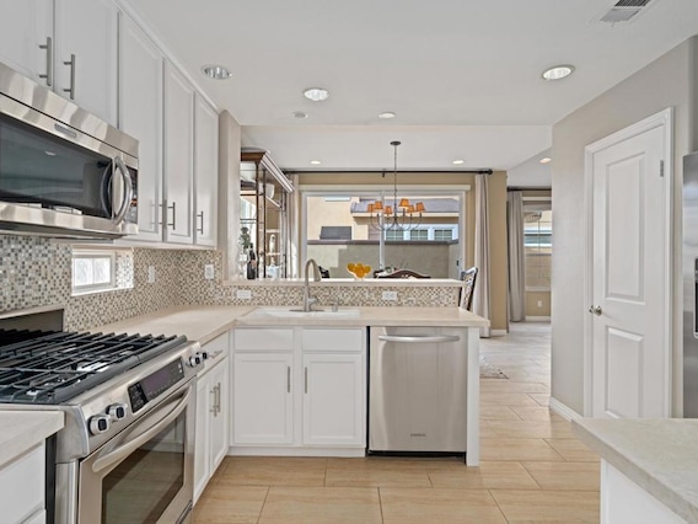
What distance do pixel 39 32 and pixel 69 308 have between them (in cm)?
118

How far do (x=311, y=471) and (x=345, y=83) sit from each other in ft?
7.72

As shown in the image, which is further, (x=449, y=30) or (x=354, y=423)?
(x=354, y=423)

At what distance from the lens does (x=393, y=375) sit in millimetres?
2812

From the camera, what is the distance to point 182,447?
182cm

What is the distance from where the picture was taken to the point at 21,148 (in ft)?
4.03

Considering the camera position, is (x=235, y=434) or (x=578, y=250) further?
(x=578, y=250)

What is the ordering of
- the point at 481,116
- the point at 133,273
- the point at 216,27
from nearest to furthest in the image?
the point at 216,27, the point at 133,273, the point at 481,116

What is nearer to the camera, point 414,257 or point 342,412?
point 342,412

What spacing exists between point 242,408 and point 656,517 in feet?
7.84

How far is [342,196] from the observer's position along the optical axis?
7.56 meters

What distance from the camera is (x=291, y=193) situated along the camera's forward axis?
7.34 meters

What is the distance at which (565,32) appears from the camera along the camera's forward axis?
2267 mm

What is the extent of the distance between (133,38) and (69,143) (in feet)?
2.94

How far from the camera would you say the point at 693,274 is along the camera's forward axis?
7.43ft

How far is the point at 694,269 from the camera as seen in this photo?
7.40ft

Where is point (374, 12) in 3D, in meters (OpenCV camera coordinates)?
(0.11, -1.12, 2.09)

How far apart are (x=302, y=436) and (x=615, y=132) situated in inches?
110

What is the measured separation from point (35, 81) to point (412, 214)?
6.55m

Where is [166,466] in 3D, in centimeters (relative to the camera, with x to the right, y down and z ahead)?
(-67, 75, 167)

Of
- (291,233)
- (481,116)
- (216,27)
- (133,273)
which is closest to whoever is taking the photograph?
(216,27)

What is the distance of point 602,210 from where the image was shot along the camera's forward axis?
10.5ft

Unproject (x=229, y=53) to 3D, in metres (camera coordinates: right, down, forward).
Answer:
(-0.65, -1.13, 2.48)
